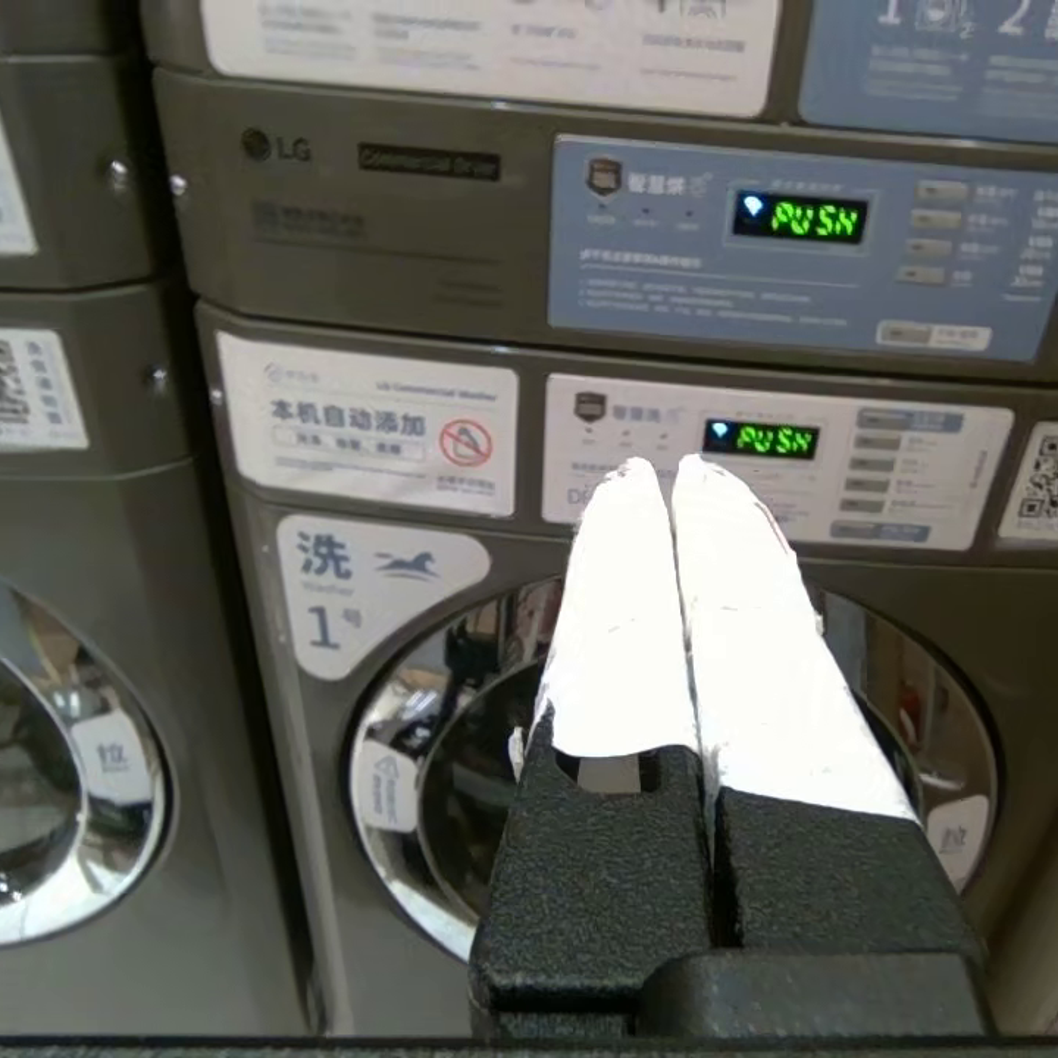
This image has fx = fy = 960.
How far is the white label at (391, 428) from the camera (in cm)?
62.4
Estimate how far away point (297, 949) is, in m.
1.037
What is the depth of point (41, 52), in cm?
51.4
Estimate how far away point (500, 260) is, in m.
0.531
